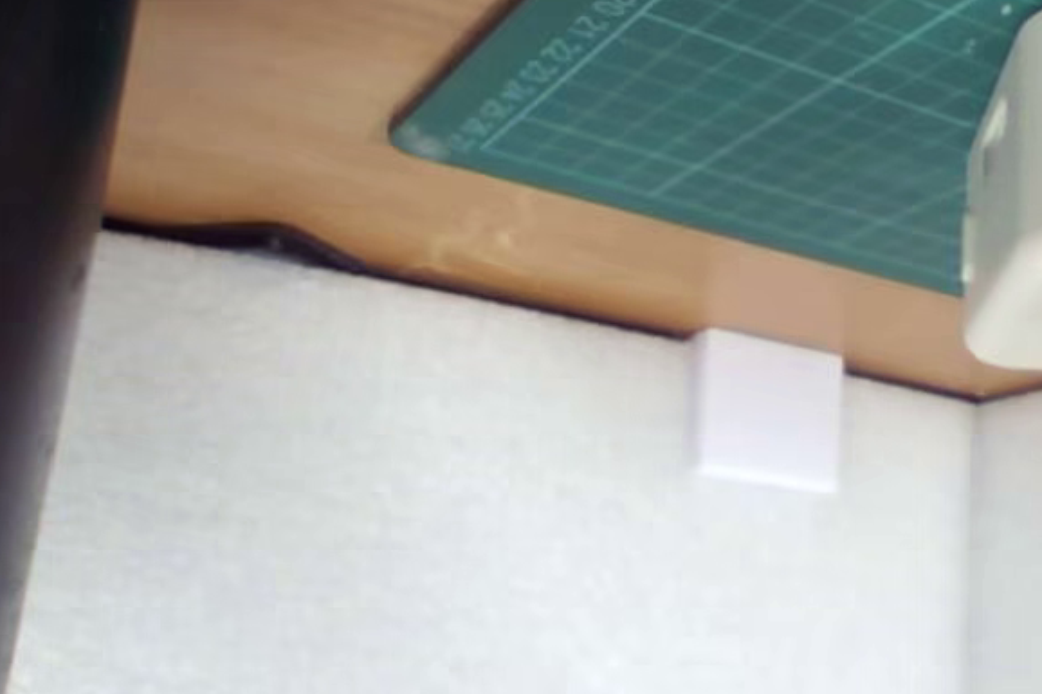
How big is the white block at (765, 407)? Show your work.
Actual size ≈ 6.9 cm
Edges: (762, 484), (769, 342)
Size in the image = sqrt((769 - 762)^2 + (484 - 342)^2) = 142 px
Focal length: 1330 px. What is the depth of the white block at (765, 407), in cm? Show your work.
Depth = focal length * actual size / size in the image = 1330 * 6.9 / 142 = 64.6 cm
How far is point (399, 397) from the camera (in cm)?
55.8
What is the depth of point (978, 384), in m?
0.702
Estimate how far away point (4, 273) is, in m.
0.137
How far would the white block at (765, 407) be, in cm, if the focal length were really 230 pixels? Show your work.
Depth = focal length * actual size / size in the image = 230 * 6.9 / 142 = 11.2 cm
